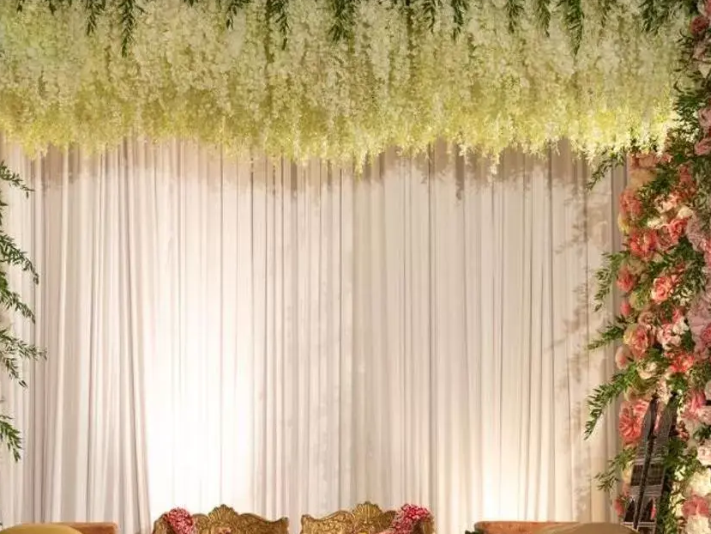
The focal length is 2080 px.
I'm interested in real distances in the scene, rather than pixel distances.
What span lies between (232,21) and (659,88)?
2.22 m

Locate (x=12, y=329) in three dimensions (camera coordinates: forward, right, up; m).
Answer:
(13.41, -2.22, -0.40)

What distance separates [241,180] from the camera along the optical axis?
44.7 feet

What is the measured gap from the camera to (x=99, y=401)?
13347 mm

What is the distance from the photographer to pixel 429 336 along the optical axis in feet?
44.6

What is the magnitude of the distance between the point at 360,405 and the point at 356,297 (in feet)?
2.32

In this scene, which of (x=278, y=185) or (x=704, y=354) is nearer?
(x=704, y=354)

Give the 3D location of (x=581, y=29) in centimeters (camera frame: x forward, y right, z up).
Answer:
(1022, 110, 116)

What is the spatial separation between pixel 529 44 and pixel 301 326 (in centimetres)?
380

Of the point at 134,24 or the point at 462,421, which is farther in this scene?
the point at 462,421

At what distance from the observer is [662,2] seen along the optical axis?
10128mm

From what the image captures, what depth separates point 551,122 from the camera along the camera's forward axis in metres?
11.3

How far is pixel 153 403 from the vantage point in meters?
13.4

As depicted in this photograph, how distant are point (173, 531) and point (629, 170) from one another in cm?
356

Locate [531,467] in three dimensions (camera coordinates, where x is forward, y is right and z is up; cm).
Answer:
(1347, 114, -130)

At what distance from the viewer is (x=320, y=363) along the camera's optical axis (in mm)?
13596

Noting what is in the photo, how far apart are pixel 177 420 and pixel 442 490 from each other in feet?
5.85

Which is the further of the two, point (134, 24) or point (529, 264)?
point (529, 264)

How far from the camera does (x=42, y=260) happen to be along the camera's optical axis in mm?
13356

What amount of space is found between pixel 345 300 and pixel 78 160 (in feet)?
6.40

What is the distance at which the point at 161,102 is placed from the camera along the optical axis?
36.8 ft
